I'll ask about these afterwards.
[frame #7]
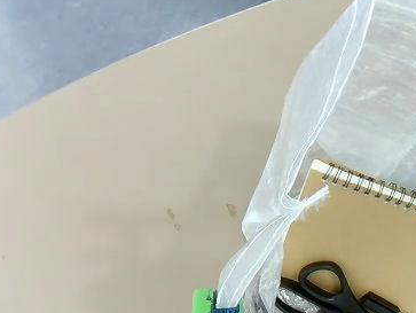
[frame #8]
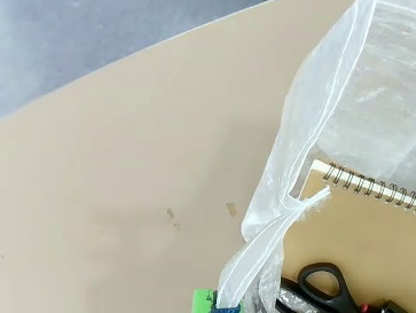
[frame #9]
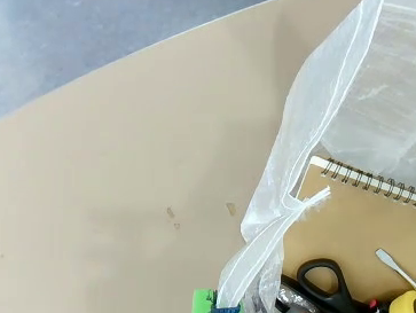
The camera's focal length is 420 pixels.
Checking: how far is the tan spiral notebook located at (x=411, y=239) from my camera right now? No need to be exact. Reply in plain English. The tan spiral notebook located at (x=411, y=239) has a depth from the camera of 267 millimeters.
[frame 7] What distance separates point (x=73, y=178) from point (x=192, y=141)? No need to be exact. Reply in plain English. The distance separating point (x=73, y=178) and point (x=192, y=141) is roughly 127 millimeters.
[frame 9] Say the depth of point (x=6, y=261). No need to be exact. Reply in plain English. Point (x=6, y=261) sits 393 millimeters from the camera.
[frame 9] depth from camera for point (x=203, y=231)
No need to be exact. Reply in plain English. The distance between the lens and point (x=203, y=231) is 386 millimeters.
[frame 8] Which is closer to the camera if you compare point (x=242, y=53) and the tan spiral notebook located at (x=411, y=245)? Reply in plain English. Between the tan spiral notebook located at (x=411, y=245) and point (x=242, y=53), the nearer to the camera turns out to be the tan spiral notebook located at (x=411, y=245).
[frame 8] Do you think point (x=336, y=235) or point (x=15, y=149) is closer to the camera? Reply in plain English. Between point (x=336, y=235) and point (x=15, y=149), the one that comes first in depth is point (x=336, y=235).
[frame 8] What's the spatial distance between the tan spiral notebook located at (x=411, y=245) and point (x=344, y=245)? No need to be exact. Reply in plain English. From the tan spiral notebook located at (x=411, y=245) to point (x=344, y=245) it is 47 millimeters.
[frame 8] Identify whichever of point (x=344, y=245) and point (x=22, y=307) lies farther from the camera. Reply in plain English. When point (x=344, y=245) and point (x=22, y=307) are compared by camera distance, the farther is point (x=22, y=307).
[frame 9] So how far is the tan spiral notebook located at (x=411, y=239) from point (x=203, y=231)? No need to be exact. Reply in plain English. The direct distance between the tan spiral notebook located at (x=411, y=239) and point (x=203, y=231) works out to 191 millimeters.
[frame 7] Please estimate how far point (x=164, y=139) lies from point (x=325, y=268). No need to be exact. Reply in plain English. A string stretched from point (x=164, y=139) to point (x=325, y=268) would measure 204 millimeters.
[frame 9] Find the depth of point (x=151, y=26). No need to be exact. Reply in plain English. Measured from the camera, point (x=151, y=26) is 1398 millimeters away.
